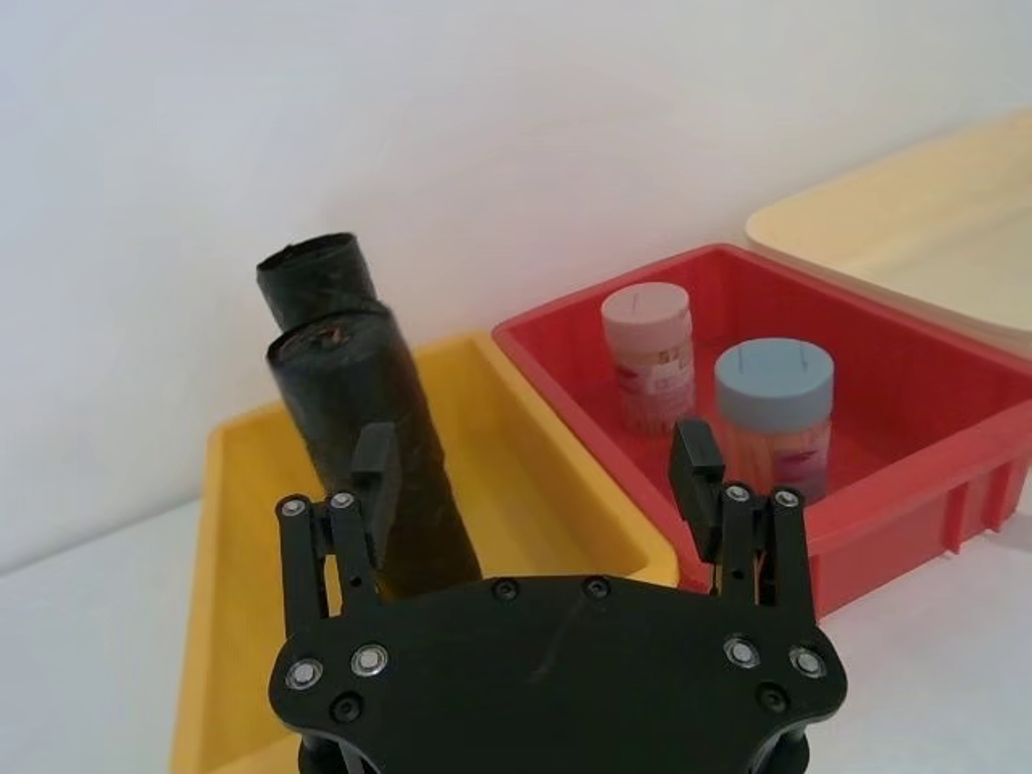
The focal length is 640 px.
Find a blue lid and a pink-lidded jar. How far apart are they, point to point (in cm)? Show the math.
Blue lid: pixel (776, 382), depth ≈ 28.9 cm
Pink-lidded jar: pixel (647, 318), depth ≈ 37.2 cm
Offset across the image ≈ 5.7 cm
Depth offset = 37.2 − 28.9 = 8.3 cm
Total distance = √(offset across the image² + depth offset²) = √(5.7² + 8.3²) = 10.1 cm
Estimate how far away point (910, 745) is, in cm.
23.2
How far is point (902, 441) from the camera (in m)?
0.354
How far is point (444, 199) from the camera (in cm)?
41.4
